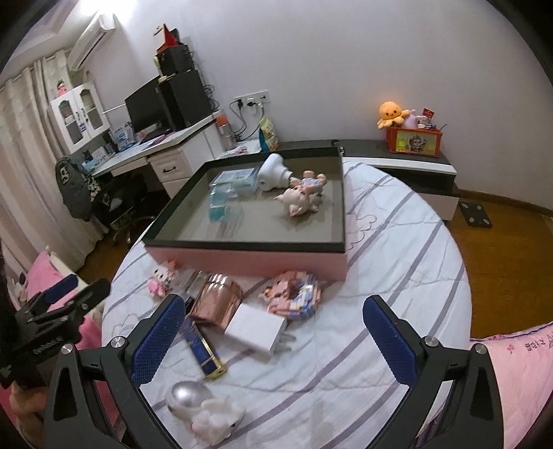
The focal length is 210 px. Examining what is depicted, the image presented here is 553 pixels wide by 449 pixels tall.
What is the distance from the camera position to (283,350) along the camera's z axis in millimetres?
185

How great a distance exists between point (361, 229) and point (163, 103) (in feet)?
4.478

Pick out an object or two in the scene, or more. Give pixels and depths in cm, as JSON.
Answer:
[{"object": "white box", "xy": [256, 328], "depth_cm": 19.0}, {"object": "fluffy white toy", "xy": [204, 408], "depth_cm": 11.8}, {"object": "blue bar", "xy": [204, 349], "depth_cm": 18.8}, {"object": "copper cup", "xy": [216, 304], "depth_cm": 20.0}, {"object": "low cabinet", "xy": [397, 162], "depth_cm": 92.5}]

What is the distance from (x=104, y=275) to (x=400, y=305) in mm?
2115

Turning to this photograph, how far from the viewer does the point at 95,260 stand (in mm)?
1683

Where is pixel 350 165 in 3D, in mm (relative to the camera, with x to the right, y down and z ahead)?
(157, -144, 392)

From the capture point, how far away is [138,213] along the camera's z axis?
184.4cm

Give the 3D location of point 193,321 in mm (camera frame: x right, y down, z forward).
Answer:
(-88, 95, 213)

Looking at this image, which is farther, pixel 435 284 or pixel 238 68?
pixel 238 68

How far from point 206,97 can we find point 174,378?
1.545m

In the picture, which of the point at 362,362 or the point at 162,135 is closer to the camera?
the point at 362,362

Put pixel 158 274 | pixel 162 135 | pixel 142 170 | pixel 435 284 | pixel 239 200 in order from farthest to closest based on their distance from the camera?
pixel 142 170 → pixel 162 135 → pixel 239 200 → pixel 158 274 → pixel 435 284

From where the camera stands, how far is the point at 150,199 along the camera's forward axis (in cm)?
212.9

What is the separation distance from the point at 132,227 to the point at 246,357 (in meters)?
2.184

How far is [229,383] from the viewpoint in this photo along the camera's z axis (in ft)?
0.553

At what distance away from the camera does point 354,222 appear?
0.282 metres

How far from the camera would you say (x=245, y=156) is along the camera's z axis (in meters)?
0.401

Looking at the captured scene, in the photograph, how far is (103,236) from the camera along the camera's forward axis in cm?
196.6
